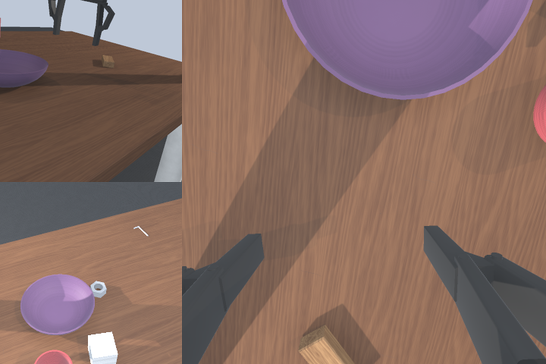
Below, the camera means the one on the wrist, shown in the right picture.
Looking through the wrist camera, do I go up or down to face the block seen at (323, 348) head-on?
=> Down
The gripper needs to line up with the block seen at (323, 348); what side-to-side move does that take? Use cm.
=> Left 2.5 cm
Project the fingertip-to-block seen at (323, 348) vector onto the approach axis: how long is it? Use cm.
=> ~6.6 cm
